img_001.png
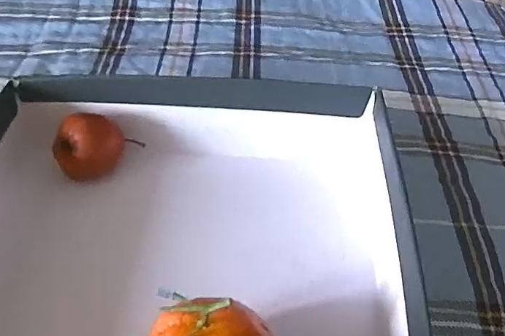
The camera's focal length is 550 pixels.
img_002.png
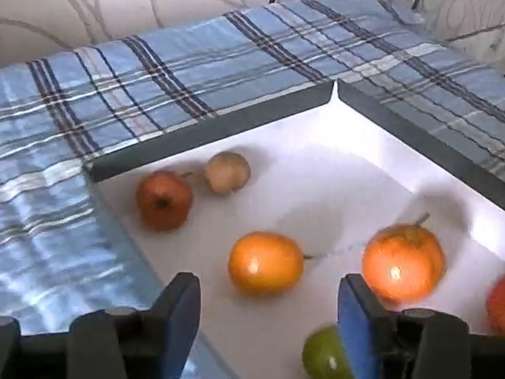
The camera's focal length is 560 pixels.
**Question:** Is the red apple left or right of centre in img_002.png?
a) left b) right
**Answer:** a

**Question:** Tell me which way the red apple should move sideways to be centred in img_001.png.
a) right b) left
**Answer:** a

